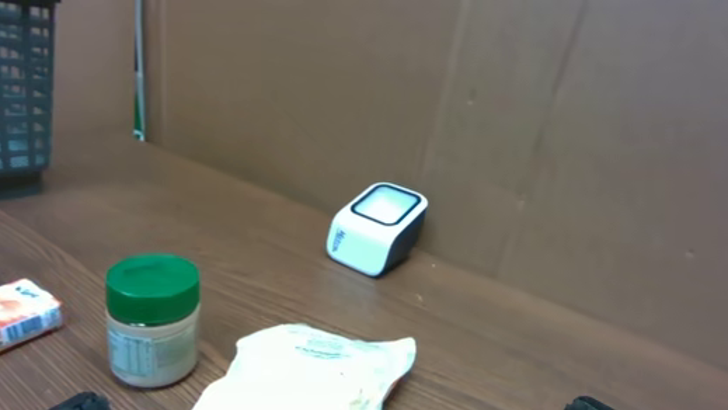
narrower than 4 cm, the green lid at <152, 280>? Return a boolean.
False
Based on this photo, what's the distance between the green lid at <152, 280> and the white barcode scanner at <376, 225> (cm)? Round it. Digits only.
30
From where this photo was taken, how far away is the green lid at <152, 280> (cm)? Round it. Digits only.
33
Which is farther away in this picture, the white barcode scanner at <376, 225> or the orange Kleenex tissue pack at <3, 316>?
white barcode scanner
